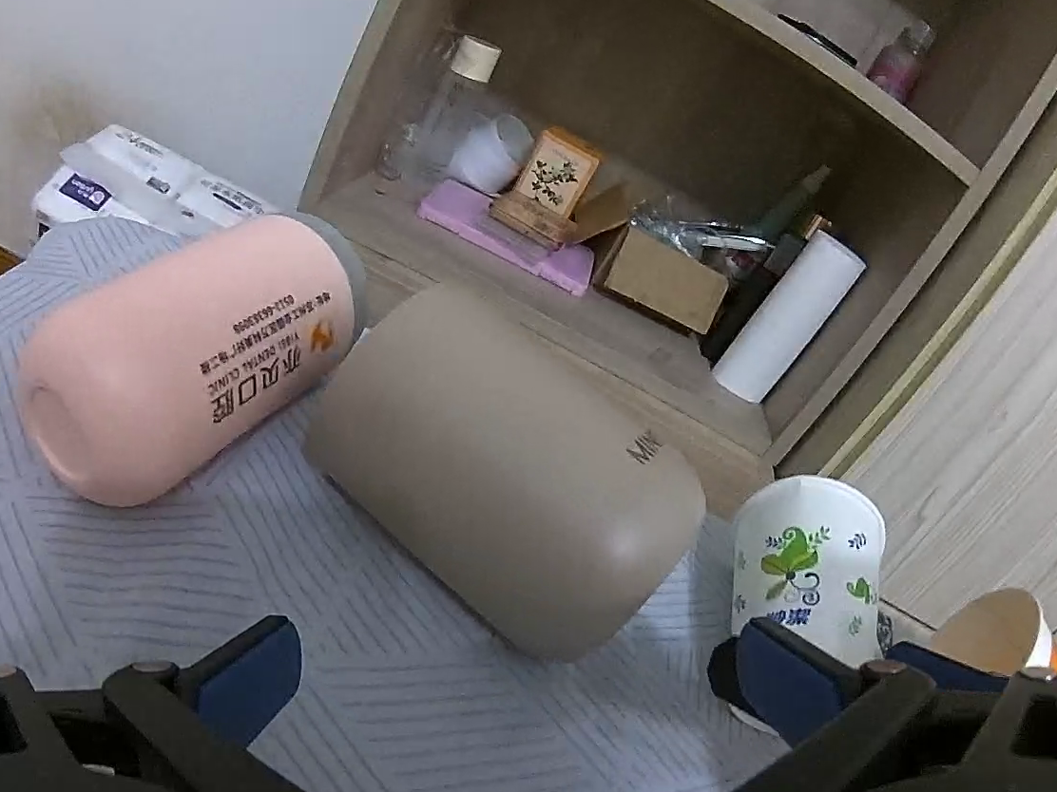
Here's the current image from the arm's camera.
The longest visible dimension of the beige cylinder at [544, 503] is 4.2 inches.
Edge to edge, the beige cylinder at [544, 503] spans 2.8 inches.
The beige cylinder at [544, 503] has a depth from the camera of 7.3 inches.
